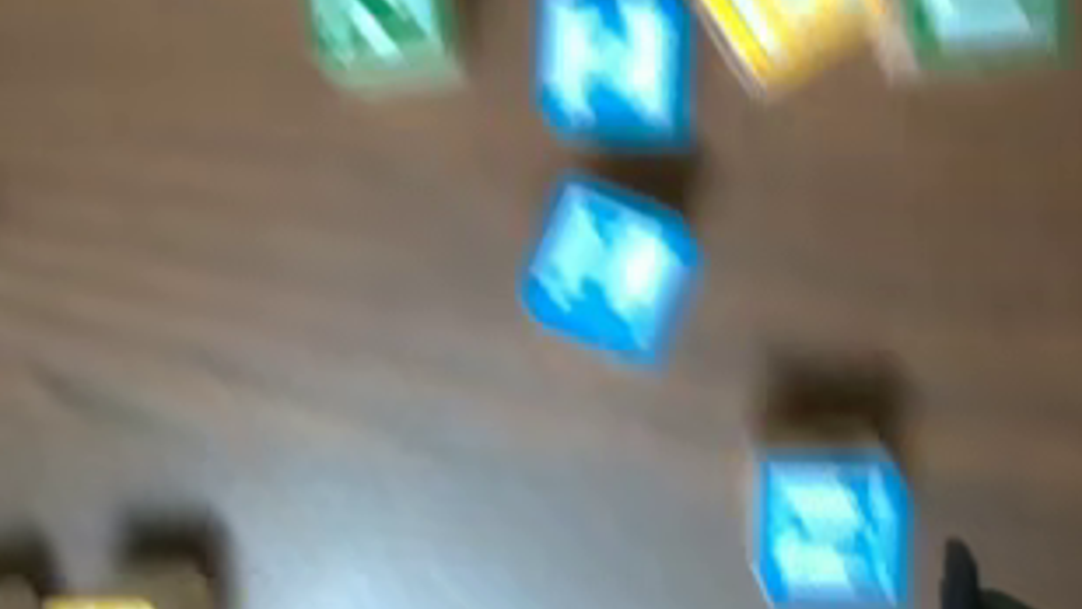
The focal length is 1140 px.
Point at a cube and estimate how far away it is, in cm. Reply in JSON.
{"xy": [614, 12], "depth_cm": 24.1}
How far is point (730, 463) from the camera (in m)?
0.279
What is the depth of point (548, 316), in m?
0.251
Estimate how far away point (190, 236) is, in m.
0.295
